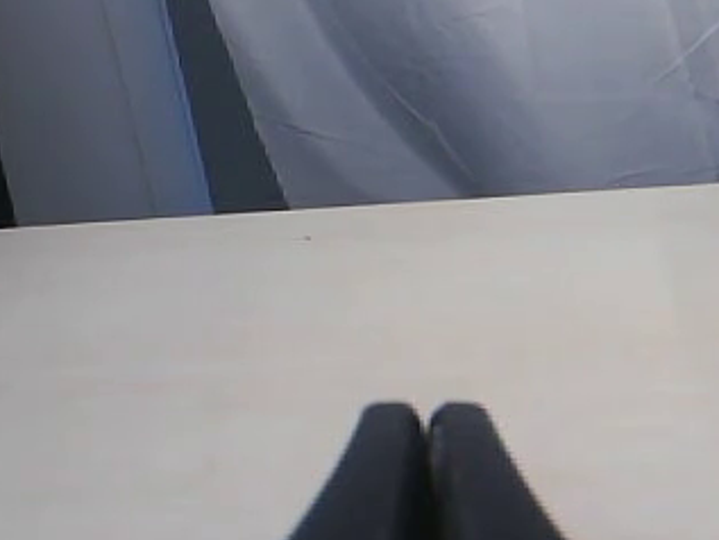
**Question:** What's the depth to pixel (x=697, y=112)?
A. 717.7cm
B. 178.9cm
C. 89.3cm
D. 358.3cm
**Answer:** C

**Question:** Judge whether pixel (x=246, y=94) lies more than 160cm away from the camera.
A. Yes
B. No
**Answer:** B

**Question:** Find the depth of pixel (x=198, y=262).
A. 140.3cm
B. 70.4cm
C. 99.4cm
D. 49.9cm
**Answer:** B

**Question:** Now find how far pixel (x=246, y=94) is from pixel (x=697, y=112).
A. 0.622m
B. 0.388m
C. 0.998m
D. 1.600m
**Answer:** B

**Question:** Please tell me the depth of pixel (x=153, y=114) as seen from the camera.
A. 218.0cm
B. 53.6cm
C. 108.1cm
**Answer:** C

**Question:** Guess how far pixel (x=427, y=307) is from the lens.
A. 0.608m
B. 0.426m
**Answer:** A

